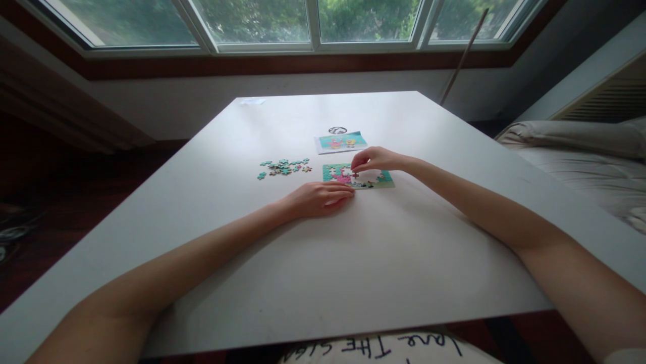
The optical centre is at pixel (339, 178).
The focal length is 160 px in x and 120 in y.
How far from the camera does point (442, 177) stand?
0.822 ft

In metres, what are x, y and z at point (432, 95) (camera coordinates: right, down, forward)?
(0.829, -0.991, 1.391)

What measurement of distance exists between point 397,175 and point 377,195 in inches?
3.52

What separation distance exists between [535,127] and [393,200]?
1475mm

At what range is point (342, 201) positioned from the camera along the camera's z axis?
286 millimetres

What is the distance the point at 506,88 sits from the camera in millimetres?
1607

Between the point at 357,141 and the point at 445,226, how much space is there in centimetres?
34.5

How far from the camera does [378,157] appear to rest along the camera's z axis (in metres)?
0.292

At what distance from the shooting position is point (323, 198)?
25.1cm

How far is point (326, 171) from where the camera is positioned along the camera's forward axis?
369mm

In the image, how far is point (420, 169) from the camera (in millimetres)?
261

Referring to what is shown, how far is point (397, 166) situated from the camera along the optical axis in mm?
277

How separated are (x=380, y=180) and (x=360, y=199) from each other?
8.1 centimetres

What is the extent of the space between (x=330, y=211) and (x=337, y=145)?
0.875 feet

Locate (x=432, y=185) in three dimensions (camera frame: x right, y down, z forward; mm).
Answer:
(159, 15, 267)

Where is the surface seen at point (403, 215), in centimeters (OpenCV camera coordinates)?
(11.4, 8.7, 27.8)

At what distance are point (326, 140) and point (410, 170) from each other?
0.930ft

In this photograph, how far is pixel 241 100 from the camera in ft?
2.425
